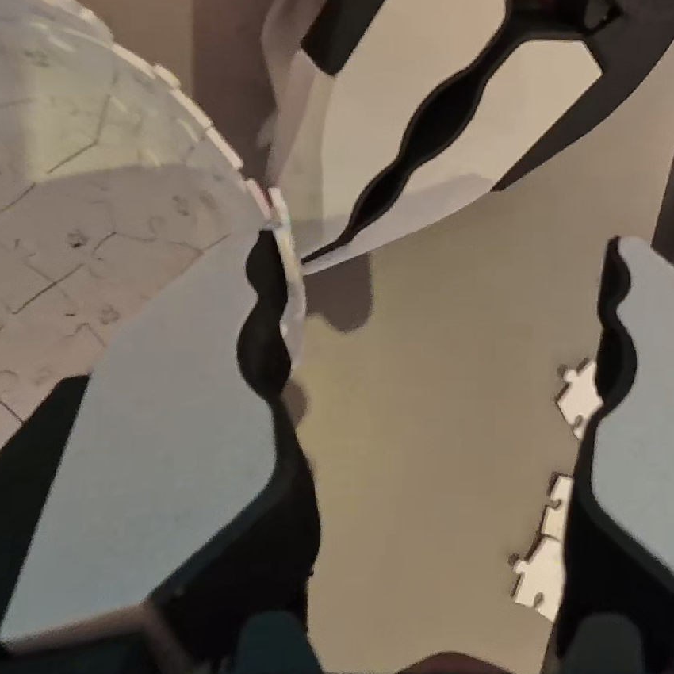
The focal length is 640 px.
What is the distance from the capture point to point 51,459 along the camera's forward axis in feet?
0.28

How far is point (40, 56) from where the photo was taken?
0.474 feet

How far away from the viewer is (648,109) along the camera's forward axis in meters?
0.24

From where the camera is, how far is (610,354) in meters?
0.10

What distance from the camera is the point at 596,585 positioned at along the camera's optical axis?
71 millimetres

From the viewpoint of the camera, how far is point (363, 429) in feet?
0.76

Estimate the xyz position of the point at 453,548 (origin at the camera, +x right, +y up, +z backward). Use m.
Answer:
(0.049, -0.079, -0.248)

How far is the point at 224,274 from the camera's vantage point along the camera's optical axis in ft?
0.37

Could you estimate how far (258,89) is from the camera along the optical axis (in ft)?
0.67

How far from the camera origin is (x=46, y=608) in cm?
6.9
